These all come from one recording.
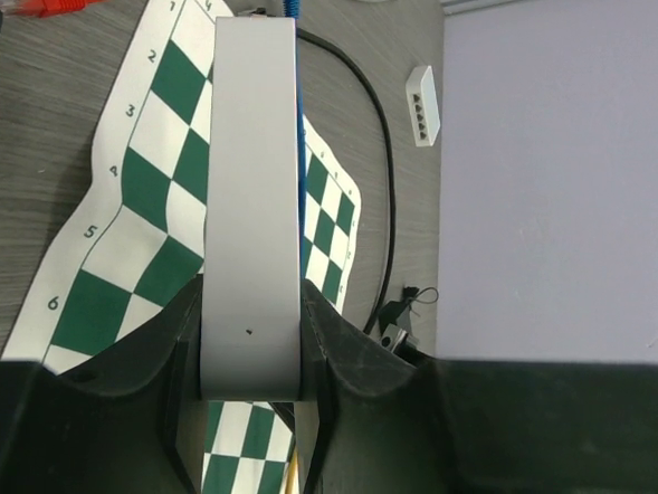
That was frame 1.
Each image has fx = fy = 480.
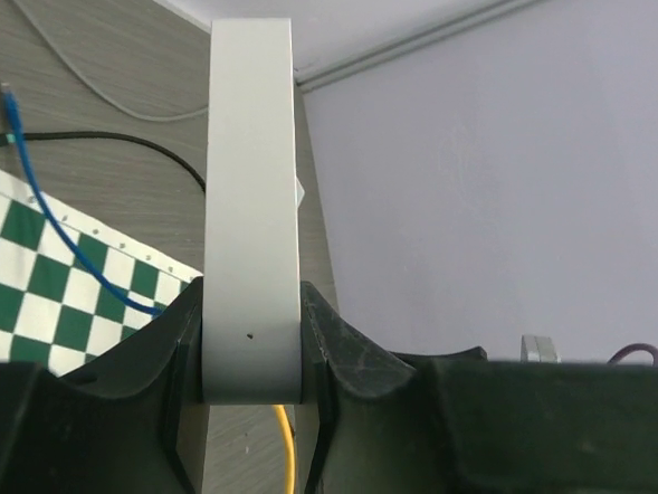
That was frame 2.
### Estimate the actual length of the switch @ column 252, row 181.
About 10.3 cm.

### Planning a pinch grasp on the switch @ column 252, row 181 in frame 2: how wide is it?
About 2.2 cm.

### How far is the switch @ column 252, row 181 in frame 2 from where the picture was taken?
About 12.0 cm.

